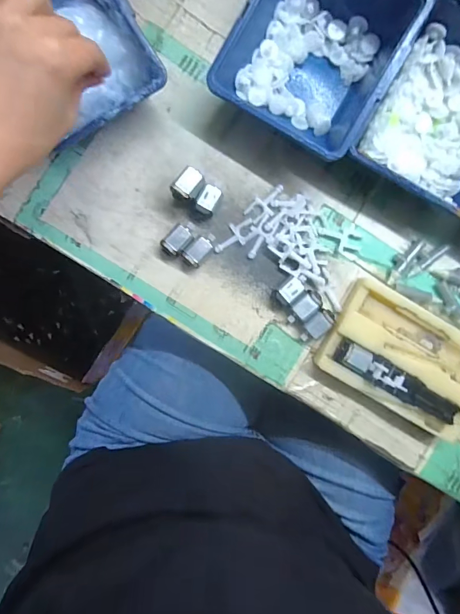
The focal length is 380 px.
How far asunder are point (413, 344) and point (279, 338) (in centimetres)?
11.6

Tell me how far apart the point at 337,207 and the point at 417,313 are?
0.383 ft

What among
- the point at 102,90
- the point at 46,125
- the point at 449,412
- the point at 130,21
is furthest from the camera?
the point at 449,412

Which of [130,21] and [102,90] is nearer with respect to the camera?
[130,21]

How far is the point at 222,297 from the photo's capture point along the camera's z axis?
33.8cm

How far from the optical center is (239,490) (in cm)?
35.2

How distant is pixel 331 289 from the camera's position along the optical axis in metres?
0.341

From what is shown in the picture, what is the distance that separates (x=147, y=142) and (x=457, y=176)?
27.0cm

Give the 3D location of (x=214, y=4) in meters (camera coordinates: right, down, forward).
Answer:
(-0.014, -0.270, 0.316)

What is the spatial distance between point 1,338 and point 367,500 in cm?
62.5

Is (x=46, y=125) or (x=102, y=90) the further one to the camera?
(x=102, y=90)

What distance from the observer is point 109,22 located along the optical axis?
0.917 feet

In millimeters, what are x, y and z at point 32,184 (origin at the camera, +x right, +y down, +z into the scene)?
(-169, -105, 319)

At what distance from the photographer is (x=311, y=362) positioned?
0.347m

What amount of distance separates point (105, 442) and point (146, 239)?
226mm

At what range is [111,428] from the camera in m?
0.416

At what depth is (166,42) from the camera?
0.315 meters

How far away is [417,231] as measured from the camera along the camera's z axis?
342 millimetres

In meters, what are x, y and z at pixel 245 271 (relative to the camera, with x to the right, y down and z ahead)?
(0.014, -0.032, 0.337)

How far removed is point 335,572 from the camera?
0.883 ft

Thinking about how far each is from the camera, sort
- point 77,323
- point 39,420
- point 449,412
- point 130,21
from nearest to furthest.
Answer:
point 130,21
point 449,412
point 77,323
point 39,420

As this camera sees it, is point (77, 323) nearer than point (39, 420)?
Yes

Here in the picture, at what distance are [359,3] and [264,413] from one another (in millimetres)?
437
